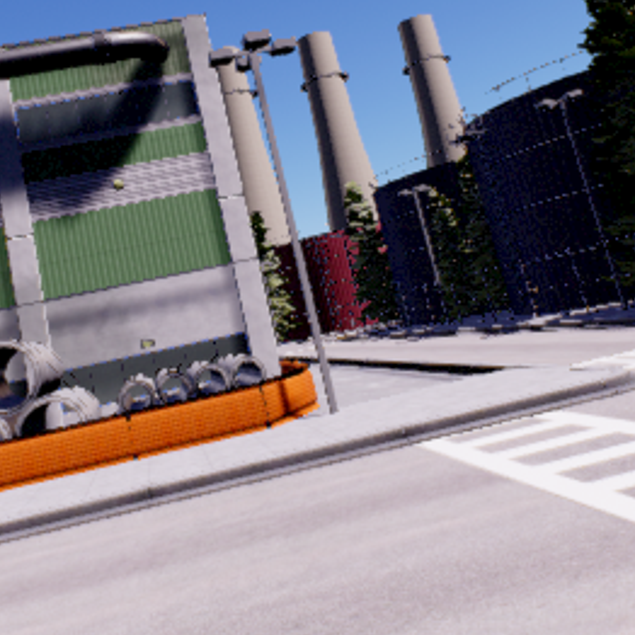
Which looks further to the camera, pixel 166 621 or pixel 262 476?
pixel 262 476

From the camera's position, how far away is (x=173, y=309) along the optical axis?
28.7 metres

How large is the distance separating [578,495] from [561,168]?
120ft

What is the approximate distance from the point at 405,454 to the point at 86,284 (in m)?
16.9

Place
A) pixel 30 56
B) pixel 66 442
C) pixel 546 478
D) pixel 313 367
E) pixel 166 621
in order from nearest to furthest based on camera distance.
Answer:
pixel 166 621 < pixel 546 478 < pixel 66 442 < pixel 30 56 < pixel 313 367

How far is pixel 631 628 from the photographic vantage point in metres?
6.65

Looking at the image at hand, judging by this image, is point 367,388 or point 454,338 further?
point 454,338

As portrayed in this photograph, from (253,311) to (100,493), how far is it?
14115mm

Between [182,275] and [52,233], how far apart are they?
16.8ft

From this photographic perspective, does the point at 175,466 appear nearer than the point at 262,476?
No

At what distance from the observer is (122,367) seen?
2830 cm

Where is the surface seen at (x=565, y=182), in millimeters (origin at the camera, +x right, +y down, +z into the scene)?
(13383, -7673, 43843)

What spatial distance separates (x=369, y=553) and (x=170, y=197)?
21374 millimetres

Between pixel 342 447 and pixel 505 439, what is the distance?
309 cm

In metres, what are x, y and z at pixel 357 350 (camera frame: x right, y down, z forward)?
(2.28, 1.71, 52.02)

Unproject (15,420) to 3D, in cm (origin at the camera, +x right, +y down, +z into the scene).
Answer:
(-902, 295, 2305)

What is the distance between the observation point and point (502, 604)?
24.7ft

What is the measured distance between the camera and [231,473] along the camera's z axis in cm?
1537

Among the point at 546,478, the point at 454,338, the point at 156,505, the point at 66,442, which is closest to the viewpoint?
the point at 546,478

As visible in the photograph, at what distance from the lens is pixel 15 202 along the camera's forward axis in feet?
89.7

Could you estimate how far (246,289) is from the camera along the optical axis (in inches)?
1143

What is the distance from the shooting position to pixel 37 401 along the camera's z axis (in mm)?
21548

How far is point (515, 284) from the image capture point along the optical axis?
49.6 meters
